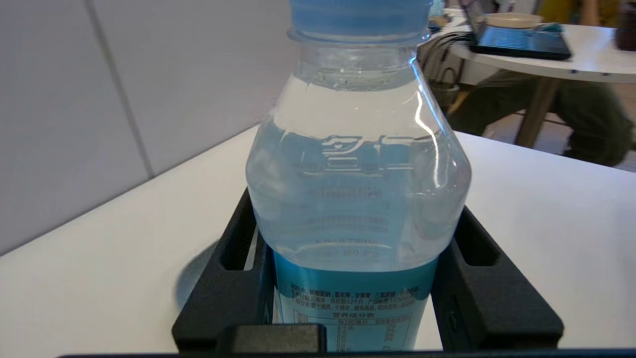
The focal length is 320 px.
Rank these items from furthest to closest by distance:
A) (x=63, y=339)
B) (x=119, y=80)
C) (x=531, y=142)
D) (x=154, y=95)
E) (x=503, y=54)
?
(x=531, y=142), (x=503, y=54), (x=154, y=95), (x=119, y=80), (x=63, y=339)

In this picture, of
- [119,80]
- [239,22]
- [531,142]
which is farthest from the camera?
[531,142]

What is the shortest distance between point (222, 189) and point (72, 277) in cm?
18.9

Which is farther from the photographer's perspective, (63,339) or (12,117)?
(12,117)

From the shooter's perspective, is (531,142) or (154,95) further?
(531,142)

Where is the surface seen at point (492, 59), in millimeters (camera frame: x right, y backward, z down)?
(500, -940, -365)

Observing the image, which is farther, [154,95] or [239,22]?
[239,22]

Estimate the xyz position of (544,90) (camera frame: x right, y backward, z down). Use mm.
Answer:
(829, -1187, -346)

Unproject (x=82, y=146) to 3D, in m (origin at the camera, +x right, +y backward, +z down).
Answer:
(-0.282, -0.371, -0.043)

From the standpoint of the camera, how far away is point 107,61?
364mm

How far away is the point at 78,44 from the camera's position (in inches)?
13.27

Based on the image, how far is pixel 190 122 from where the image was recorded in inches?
19.01

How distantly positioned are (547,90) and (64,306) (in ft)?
4.823

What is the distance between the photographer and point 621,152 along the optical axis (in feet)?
4.256

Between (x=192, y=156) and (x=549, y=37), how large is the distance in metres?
1.190

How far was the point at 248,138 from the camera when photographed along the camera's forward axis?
567 mm

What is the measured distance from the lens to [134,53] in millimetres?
384

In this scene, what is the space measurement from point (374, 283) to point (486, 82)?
160.7 centimetres

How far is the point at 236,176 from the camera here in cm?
47.0

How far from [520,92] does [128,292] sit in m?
1.594

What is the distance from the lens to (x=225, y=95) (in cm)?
52.2

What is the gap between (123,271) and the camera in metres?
0.327

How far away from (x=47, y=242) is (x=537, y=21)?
1.575m
